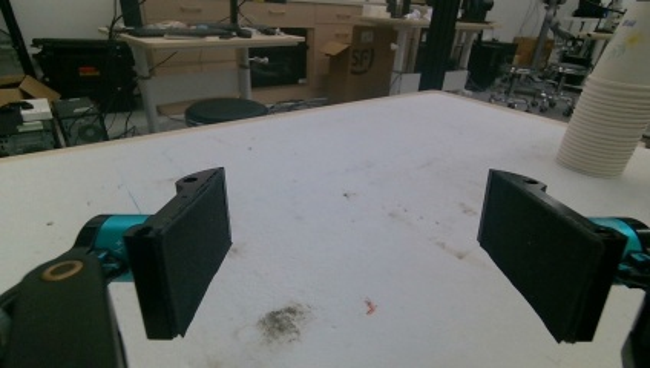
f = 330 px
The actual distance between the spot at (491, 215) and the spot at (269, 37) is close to 175.3 centimetres.
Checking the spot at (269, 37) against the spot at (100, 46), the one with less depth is the spot at (269, 37).
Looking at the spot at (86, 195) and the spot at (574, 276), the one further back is the spot at (86, 195).
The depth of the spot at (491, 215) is 10.1 centimetres.
